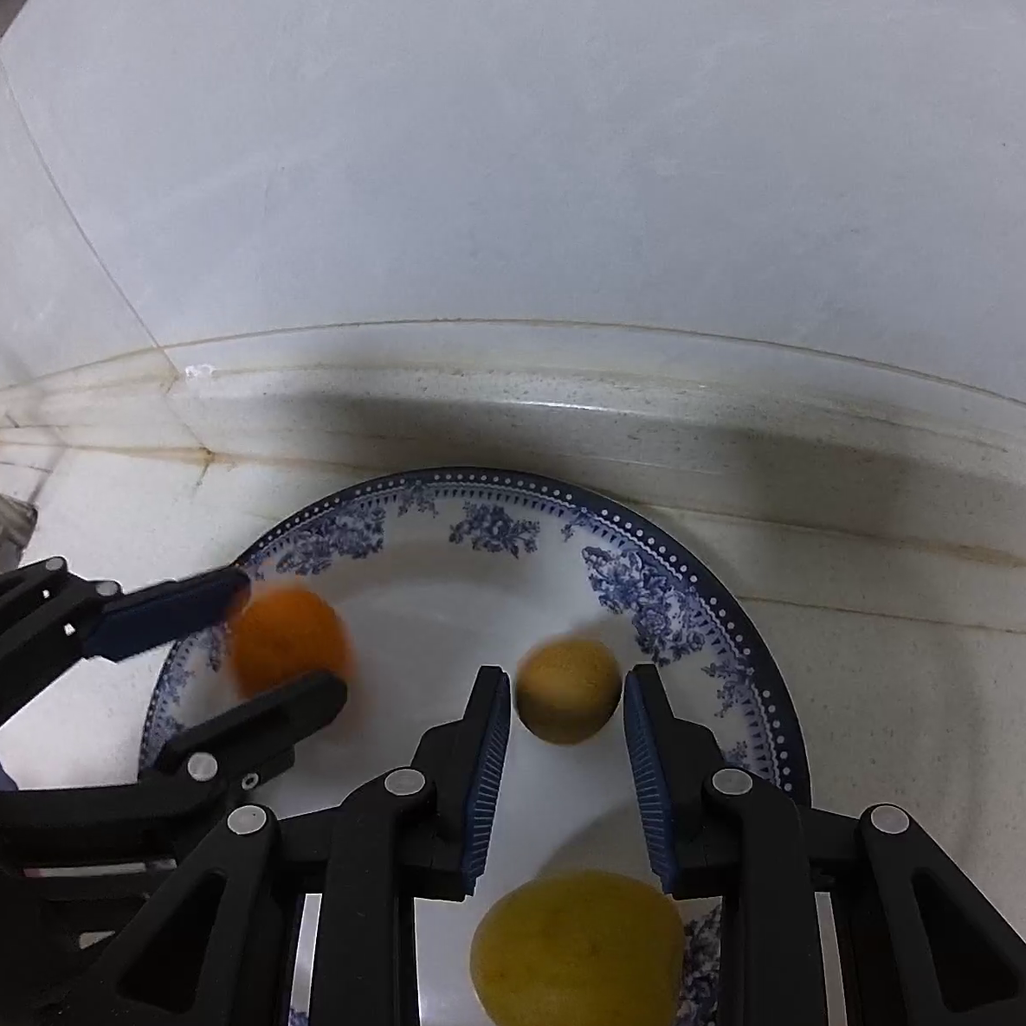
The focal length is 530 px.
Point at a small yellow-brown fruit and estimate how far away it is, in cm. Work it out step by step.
Location: (567, 691)
Endpoints: (568, 635), (568, 745)
Size in pixels = 745 − 635 = 110 px
Real size ≈ 2.5 cm
Depth = focal length × real size ÷ size in pixels = 530 × 2.5 ÷ 110 = 12.0 cm
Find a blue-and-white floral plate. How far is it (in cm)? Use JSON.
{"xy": [490, 532], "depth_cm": 17.1}
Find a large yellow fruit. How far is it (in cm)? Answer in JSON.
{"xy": [577, 963], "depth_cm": 7.8}
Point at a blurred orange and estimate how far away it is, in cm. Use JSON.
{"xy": [291, 648], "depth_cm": 13.7}
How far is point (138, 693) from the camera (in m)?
0.165
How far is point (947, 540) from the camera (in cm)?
15.3
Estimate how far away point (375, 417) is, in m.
0.175
